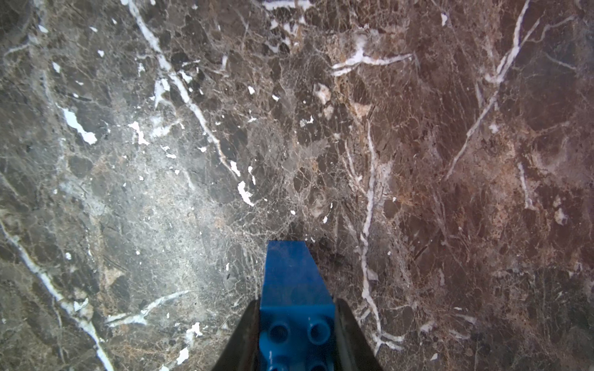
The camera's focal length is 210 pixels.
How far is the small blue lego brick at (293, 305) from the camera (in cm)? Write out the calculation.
True size ≈ 3.1 cm
Edge pixels: (260, 305), (334, 305)
Apparent size = 334 − 260 = 74 px
Depth = focal length × true size / apparent size = 210 × 3.1 / 74 = 8.8 cm
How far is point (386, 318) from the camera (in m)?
0.195
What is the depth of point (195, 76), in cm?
16.5
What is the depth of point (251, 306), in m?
0.087
